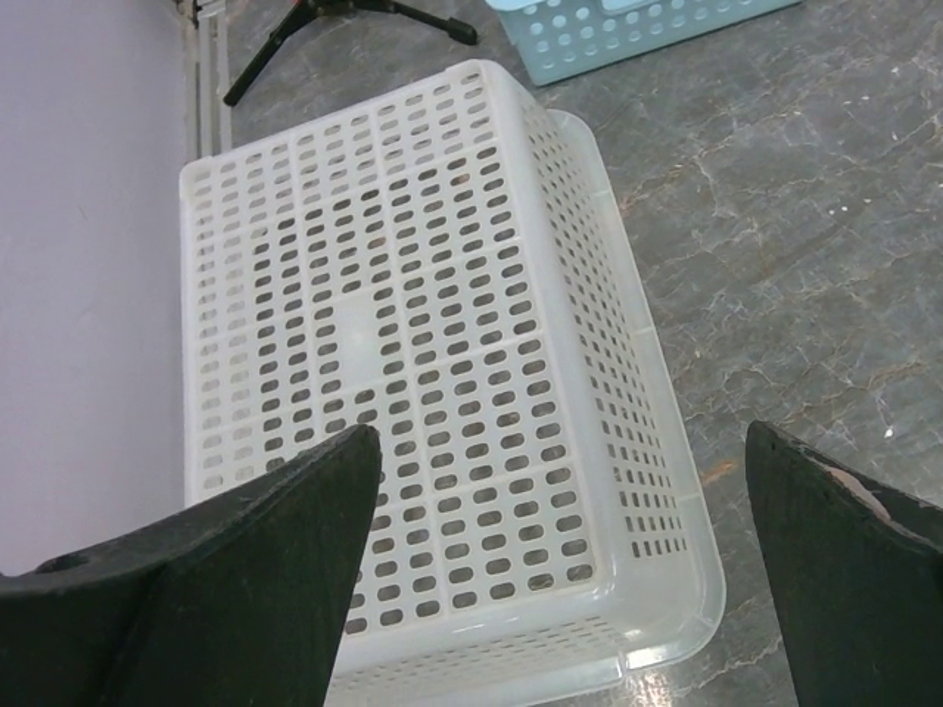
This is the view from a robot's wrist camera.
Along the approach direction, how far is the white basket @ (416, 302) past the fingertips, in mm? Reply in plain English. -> 126 mm along the approach axis.
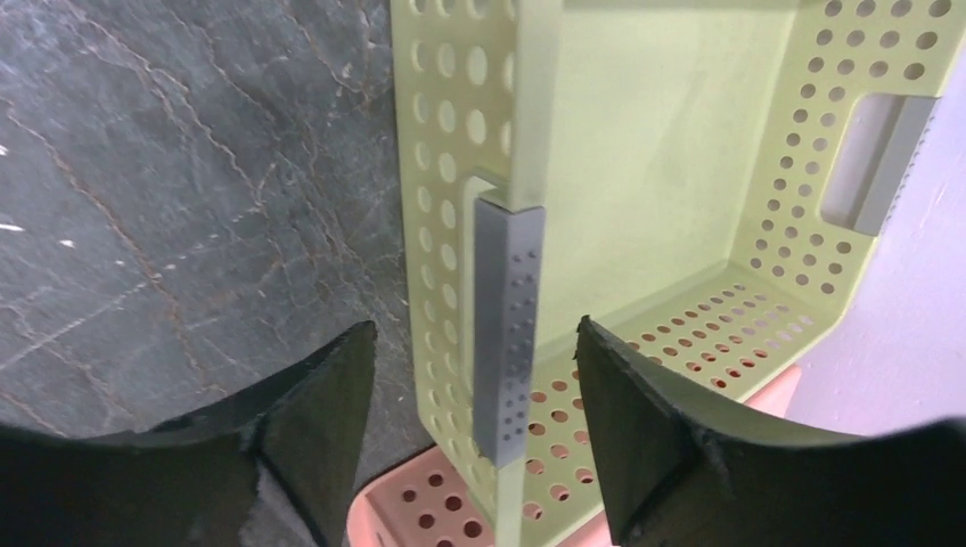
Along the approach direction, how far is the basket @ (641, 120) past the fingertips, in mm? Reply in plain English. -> 136 mm along the approach axis.
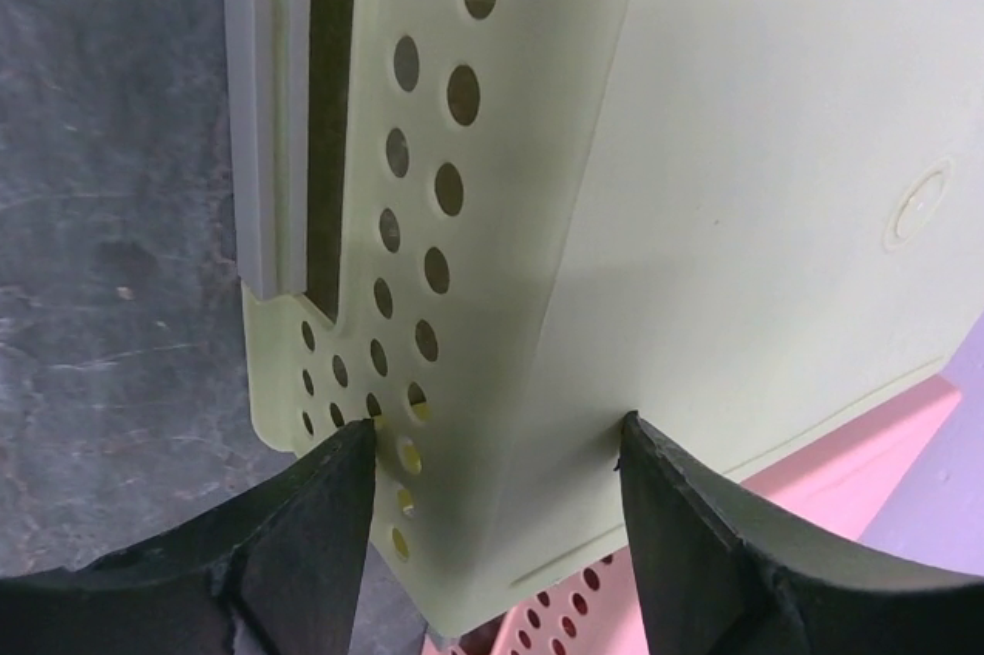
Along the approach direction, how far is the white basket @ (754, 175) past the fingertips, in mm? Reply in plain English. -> 24 mm along the approach axis.
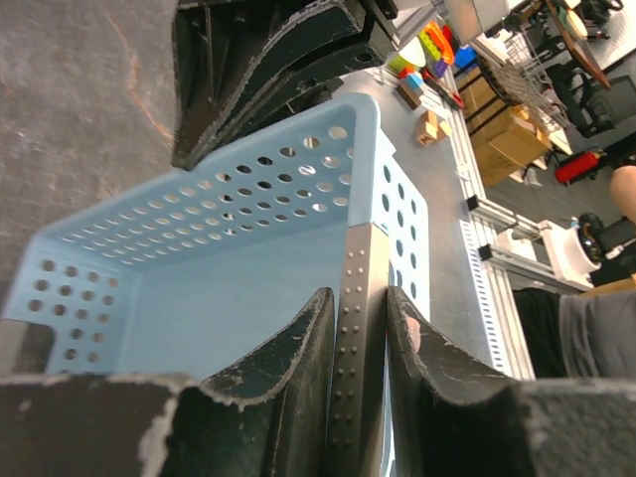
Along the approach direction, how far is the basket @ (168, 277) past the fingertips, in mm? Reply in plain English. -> 98 mm along the approach axis.
